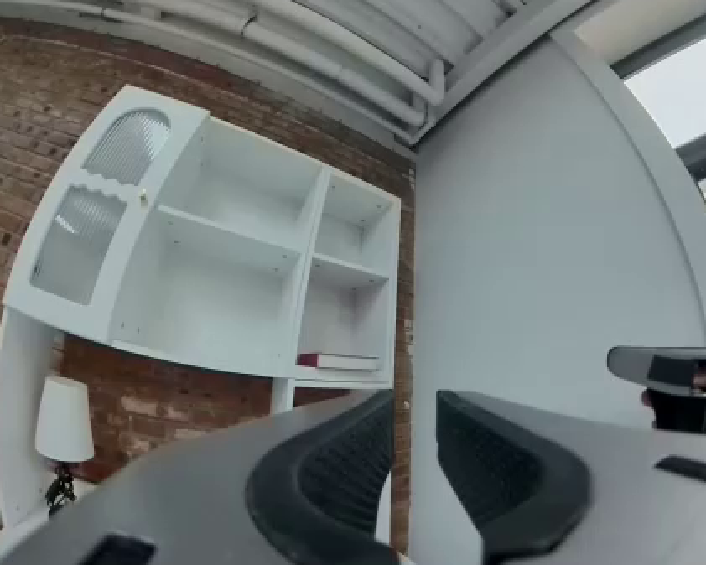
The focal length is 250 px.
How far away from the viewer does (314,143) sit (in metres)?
1.199

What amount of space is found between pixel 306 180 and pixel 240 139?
253mm

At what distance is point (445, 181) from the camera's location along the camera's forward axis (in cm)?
120.2

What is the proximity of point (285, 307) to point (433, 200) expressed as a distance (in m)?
0.958

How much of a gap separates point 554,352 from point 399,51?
1.643 m

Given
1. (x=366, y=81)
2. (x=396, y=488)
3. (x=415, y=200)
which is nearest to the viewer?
(x=396, y=488)

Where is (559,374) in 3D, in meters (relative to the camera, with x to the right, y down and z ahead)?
(0.555, 0.274, 0.537)

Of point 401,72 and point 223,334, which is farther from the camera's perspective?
point 401,72

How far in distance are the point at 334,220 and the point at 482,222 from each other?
24.33 inches

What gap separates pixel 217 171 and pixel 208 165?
1.53 inches

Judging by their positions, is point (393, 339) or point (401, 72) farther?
point (401, 72)

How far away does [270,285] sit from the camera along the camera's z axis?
2.891ft

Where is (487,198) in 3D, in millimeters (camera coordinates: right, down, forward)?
(552, -355, 922)

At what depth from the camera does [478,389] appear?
0.773m

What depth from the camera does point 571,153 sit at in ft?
1.946

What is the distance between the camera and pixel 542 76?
71.8 centimetres

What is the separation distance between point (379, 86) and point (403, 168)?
50.2cm

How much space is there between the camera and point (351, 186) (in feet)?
2.813

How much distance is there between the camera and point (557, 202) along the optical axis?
24.82 inches

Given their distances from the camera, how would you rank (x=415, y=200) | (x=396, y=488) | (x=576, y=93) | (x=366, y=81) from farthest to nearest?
(x=415, y=200), (x=366, y=81), (x=396, y=488), (x=576, y=93)

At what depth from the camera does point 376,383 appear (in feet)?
2.287

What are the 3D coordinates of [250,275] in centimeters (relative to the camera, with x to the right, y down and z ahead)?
(-34.4, -2.0, 85.8)

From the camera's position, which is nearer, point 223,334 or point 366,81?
point 223,334
